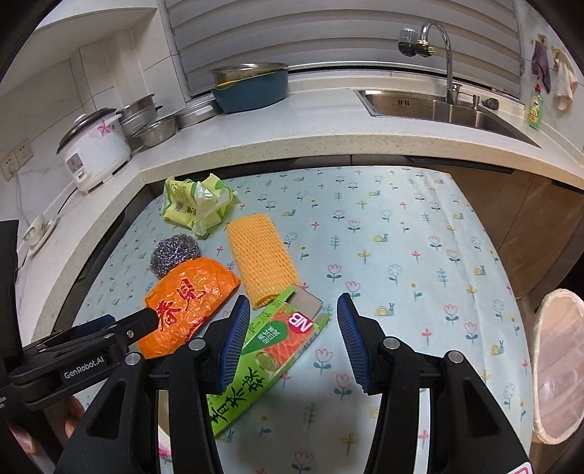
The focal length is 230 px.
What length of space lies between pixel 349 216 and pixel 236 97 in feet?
1.862

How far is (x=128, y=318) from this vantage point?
12.5 cm

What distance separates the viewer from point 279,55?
0.677 metres

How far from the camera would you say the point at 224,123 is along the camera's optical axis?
57.3 cm

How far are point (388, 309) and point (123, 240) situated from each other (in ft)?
1.668

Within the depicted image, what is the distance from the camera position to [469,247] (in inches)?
8.87

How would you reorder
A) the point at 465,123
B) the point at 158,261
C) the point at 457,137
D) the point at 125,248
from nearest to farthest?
the point at 158,261 → the point at 457,137 → the point at 125,248 → the point at 465,123

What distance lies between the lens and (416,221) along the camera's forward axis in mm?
273

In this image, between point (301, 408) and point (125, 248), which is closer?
point (301, 408)

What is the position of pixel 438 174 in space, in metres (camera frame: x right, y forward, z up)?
(0.272, 0.346, 0.134)

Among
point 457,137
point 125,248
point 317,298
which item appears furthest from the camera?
point 125,248

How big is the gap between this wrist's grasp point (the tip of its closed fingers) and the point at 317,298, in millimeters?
89

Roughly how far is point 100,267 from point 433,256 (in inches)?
22.77

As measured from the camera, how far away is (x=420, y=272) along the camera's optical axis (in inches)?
8.69

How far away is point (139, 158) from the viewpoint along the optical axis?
0.559 metres

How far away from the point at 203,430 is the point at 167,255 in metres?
0.272

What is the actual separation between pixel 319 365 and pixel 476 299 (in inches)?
7.12

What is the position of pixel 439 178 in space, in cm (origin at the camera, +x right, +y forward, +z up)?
(26.5, 33.7, 12.3)

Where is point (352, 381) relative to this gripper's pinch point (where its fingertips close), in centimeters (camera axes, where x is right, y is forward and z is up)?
(4.8, 3.3, -7.8)

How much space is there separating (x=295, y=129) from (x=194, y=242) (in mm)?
288

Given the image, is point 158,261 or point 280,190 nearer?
point 158,261

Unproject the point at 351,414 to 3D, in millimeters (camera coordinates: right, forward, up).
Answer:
(47, 142, -137)

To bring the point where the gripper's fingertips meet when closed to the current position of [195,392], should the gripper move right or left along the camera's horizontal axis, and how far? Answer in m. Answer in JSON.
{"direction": "left", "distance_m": 0.031}

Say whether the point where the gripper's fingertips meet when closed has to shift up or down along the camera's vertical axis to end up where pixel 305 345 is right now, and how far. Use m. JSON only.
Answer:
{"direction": "down", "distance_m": 0.050}

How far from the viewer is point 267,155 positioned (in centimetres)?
40.3

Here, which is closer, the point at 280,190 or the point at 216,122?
the point at 280,190

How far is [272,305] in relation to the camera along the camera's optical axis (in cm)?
20.6
